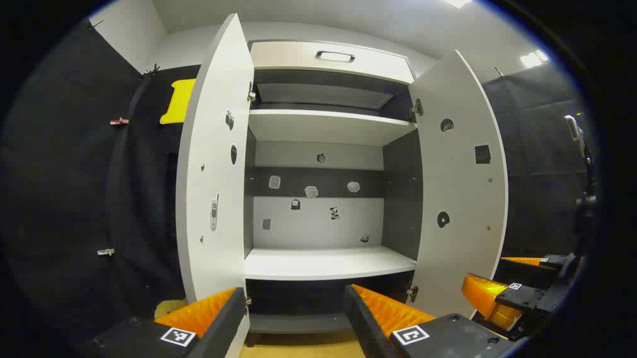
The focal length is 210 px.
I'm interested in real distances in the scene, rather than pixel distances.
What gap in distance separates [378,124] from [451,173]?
272mm

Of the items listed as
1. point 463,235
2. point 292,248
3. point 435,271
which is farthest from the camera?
point 292,248

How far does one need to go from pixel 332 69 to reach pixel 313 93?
175 millimetres

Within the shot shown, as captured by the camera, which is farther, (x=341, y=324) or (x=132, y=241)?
(x=132, y=241)

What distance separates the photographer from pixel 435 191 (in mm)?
434

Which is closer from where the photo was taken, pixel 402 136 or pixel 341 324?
pixel 341 324

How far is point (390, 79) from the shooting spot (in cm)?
52.0

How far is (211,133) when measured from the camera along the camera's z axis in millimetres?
239

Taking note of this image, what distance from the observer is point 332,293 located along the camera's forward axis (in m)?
0.60

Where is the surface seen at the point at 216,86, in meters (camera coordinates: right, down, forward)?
(-0.138, -0.155, 0.235)

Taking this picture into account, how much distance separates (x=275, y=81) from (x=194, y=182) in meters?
0.50

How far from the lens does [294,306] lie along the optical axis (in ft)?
1.66

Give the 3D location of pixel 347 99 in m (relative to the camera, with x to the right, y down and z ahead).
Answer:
(0.116, -0.333, 0.692)

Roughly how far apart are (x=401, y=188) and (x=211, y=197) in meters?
0.56

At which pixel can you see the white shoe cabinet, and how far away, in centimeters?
(325, 59), 49.3 centimeters

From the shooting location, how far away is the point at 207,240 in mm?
224

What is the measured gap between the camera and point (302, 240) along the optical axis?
0.70m

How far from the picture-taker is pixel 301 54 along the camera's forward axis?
0.49 metres
